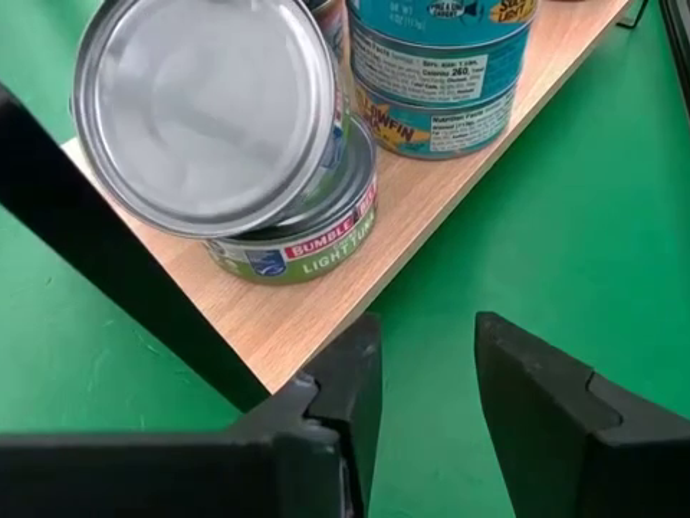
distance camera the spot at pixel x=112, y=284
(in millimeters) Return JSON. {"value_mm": 94}
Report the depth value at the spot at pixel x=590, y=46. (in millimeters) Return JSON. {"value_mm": 308}
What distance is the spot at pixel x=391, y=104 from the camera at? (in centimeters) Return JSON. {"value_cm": 21}
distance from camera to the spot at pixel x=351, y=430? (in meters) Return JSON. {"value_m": 0.07}
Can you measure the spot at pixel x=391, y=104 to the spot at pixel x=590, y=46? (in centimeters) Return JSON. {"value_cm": 19}
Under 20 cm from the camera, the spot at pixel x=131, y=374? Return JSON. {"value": false}
